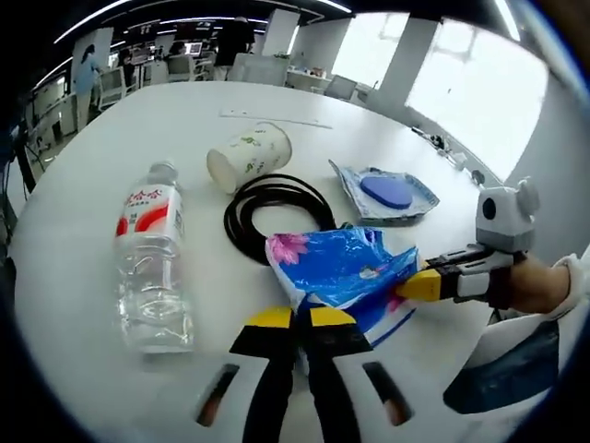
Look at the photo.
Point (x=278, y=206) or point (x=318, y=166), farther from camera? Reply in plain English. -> That would be point (x=318, y=166).
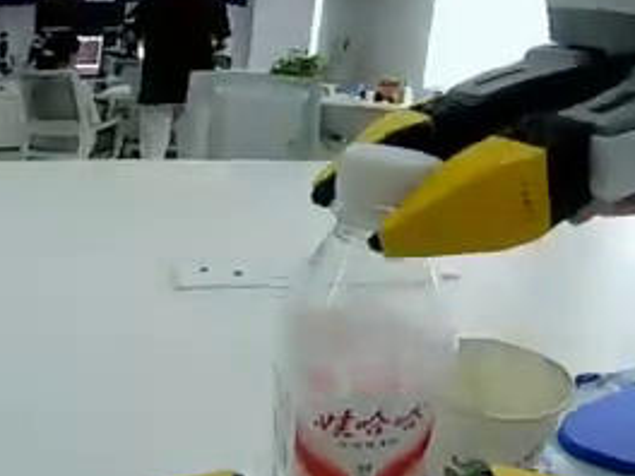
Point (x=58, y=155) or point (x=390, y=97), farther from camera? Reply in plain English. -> That would be point (x=390, y=97).
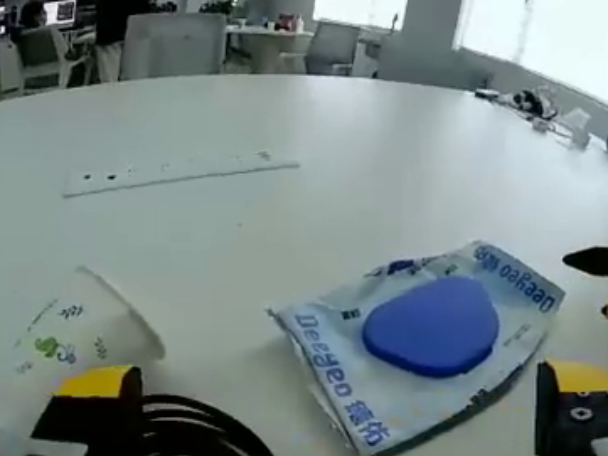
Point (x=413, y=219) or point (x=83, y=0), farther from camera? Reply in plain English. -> That would be point (x=83, y=0).
